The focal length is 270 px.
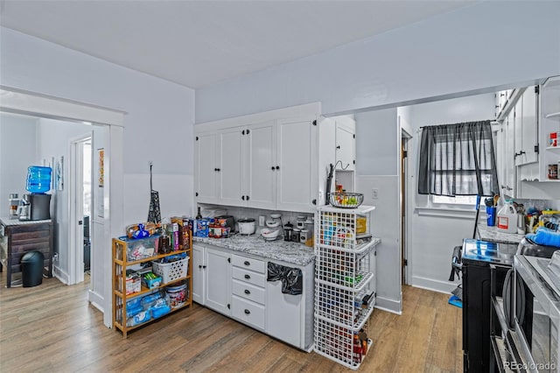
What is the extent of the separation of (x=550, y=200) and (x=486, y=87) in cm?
152

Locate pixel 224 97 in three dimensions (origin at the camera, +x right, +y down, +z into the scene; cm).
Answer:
(-67, -108, 327)

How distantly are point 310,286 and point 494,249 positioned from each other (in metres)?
1.53

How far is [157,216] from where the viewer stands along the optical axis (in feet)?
10.1

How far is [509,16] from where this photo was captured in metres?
1.71

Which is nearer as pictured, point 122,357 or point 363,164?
point 122,357

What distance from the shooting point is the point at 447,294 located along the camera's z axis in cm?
357

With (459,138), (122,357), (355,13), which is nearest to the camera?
(355,13)

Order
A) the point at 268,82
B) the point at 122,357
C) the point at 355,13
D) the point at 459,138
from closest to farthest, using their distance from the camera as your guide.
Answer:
the point at 355,13, the point at 122,357, the point at 268,82, the point at 459,138

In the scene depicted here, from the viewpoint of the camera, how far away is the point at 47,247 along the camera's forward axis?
13.5 ft

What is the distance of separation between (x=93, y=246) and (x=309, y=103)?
10.1 ft

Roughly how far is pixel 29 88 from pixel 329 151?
2.64 m

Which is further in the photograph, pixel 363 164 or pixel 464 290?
pixel 363 164

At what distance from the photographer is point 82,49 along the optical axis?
246 cm

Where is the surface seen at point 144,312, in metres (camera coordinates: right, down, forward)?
(-1.37, 1.27, 2.74)

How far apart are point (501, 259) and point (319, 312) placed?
56.5 inches

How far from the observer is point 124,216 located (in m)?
2.88

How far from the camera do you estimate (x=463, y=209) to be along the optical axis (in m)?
3.57

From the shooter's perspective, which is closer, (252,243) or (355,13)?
(355,13)

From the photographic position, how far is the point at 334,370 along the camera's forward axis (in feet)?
7.06

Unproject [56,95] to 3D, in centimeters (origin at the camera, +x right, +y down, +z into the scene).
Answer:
(-197, -81, 238)

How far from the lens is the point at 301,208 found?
102 inches

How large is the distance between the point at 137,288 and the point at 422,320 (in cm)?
300
